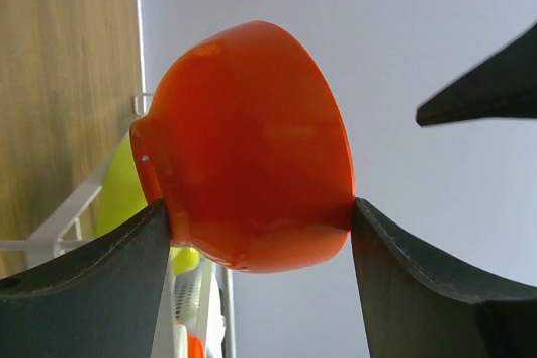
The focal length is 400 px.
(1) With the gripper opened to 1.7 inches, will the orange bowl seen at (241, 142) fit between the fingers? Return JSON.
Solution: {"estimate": false}
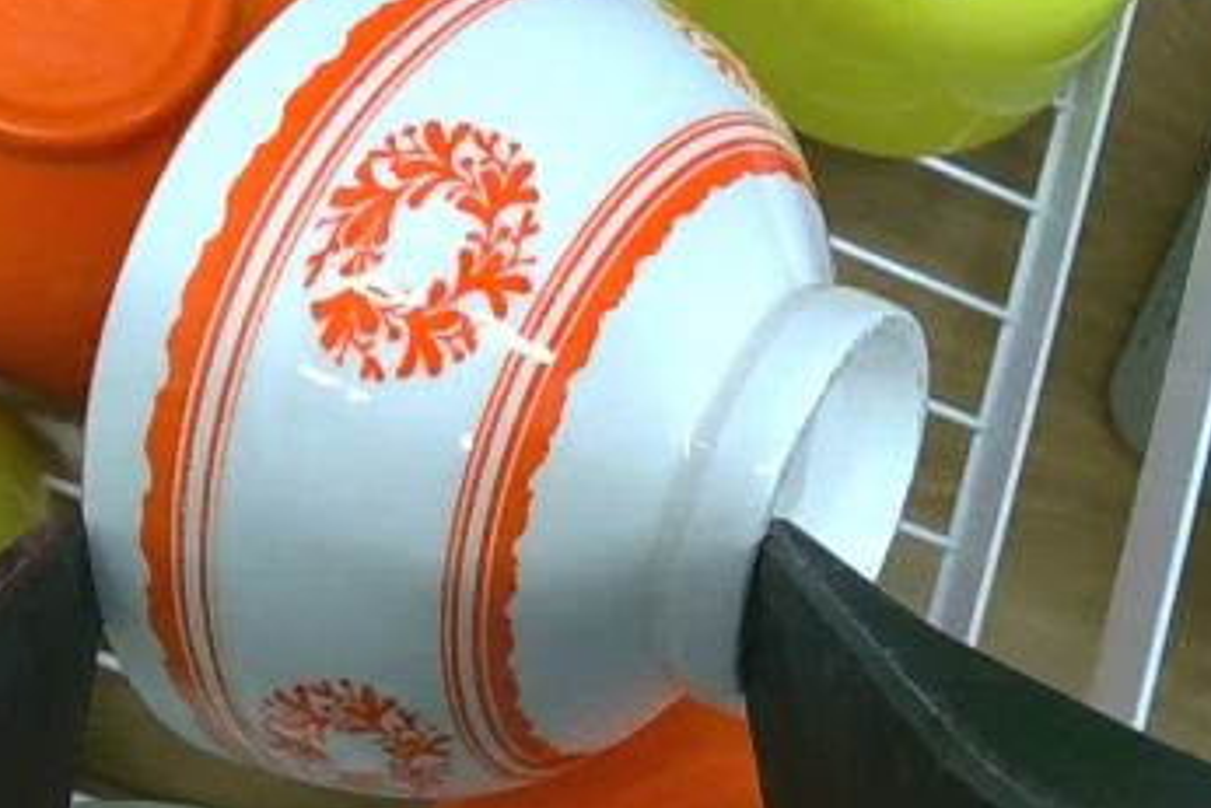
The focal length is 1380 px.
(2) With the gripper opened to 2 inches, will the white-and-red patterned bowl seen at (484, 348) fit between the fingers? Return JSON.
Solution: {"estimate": false}
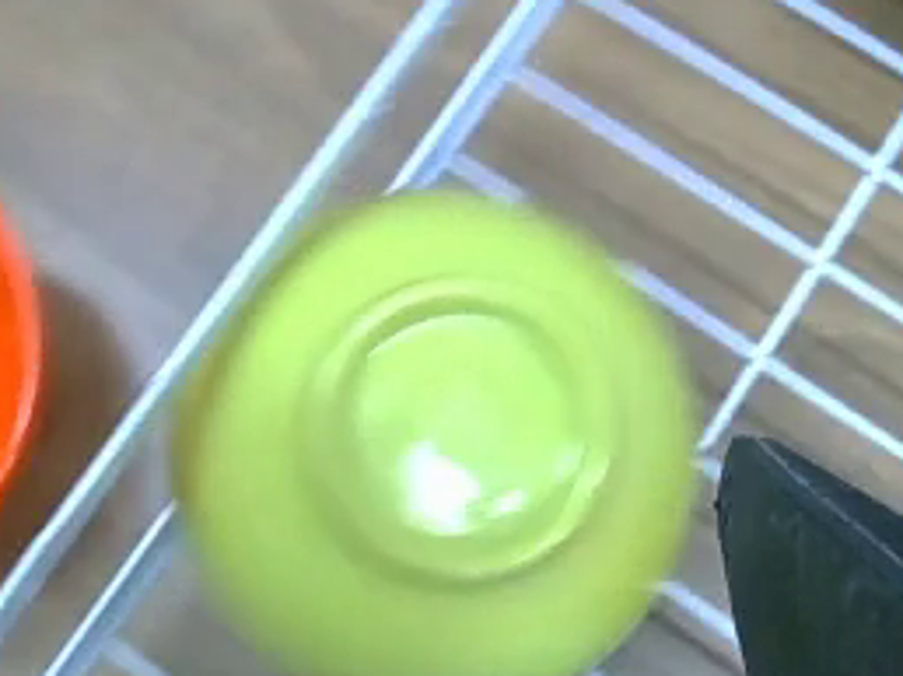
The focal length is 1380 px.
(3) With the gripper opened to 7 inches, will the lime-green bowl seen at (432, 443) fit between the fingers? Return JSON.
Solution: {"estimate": true}
